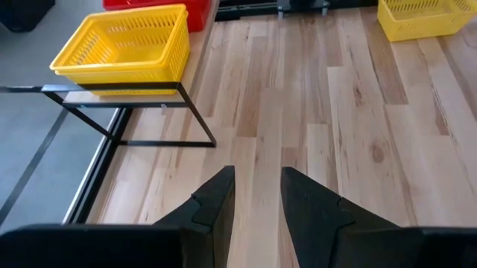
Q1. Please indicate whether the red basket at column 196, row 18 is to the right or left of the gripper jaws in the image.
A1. left

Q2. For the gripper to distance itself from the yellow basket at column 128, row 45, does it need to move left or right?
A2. right

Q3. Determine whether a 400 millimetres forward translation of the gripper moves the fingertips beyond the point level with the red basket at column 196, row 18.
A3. Yep

